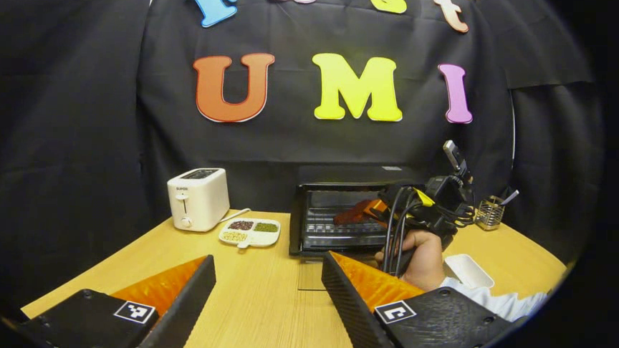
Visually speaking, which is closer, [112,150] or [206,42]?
[112,150]

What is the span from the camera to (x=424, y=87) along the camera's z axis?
755mm

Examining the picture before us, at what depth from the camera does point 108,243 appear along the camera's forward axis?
516mm

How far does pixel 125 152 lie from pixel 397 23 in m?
1.20

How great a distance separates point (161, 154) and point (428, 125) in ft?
3.32

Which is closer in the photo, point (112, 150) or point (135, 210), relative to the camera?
point (112, 150)

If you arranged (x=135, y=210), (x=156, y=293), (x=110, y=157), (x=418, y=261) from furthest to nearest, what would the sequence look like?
(x=135, y=210)
(x=110, y=157)
(x=418, y=261)
(x=156, y=293)

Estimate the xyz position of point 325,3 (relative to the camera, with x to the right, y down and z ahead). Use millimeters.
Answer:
(105, -778, 684)

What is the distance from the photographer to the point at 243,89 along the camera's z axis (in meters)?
0.72

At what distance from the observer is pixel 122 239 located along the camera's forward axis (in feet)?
1.91

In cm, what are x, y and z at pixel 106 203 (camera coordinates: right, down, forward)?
(-64.5, 12.4, 51.9)

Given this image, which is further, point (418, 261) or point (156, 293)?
point (418, 261)

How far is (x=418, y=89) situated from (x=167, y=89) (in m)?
0.94

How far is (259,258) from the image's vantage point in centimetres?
45.4

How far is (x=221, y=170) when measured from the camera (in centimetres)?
63.6

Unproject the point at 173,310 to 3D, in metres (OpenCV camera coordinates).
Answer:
(-0.055, 0.070, 0.069)

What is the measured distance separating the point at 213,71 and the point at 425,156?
85.4 cm

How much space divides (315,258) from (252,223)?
0.699 ft

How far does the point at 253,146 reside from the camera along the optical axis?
29.36 inches

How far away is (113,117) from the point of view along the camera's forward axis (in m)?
0.51

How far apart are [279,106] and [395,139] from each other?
0.43 meters

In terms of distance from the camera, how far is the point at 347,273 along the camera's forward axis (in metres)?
0.12

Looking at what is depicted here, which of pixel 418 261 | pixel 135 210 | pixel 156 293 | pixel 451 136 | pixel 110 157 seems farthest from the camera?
pixel 451 136
